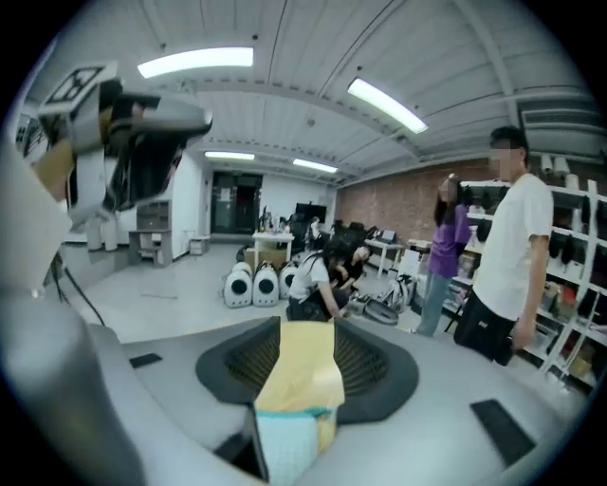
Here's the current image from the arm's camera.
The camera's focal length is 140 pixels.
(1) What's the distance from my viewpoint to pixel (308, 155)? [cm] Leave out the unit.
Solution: 352.3
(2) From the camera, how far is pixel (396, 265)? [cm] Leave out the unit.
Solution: 280.3
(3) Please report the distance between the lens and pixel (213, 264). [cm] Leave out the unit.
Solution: 273.0
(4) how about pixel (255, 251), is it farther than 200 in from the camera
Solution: no
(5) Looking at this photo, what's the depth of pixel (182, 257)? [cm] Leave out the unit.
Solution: 286.3
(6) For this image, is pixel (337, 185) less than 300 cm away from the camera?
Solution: no
